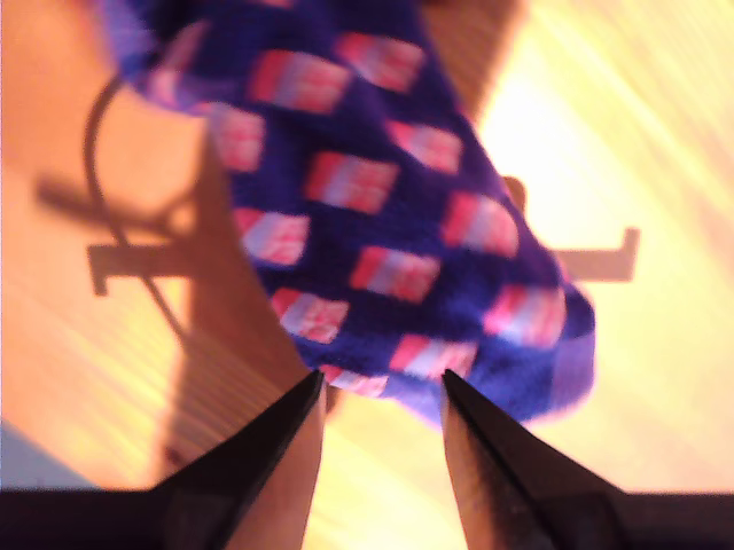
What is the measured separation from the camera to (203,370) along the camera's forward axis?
19.9cm

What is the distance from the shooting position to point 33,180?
179 millimetres

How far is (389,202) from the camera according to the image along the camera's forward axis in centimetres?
14.2

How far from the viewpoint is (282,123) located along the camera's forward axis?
0.140 m

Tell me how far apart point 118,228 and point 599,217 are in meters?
0.164

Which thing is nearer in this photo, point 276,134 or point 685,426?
point 276,134

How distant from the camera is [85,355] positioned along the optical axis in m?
0.199

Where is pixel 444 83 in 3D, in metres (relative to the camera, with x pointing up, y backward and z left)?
(0.056, -0.152, -0.020)

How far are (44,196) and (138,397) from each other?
8.1cm

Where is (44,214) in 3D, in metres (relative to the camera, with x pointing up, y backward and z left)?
(0.021, -0.182, 0.115)

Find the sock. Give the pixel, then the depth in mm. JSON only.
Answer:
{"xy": [379, 217], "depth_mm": 142}

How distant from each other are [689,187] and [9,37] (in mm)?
223

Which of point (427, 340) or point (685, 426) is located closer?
point (427, 340)

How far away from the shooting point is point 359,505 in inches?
8.52

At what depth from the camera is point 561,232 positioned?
177 millimetres

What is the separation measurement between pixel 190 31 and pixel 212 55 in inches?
0.48

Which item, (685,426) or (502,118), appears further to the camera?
(685,426)

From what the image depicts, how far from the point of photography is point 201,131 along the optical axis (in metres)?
0.171
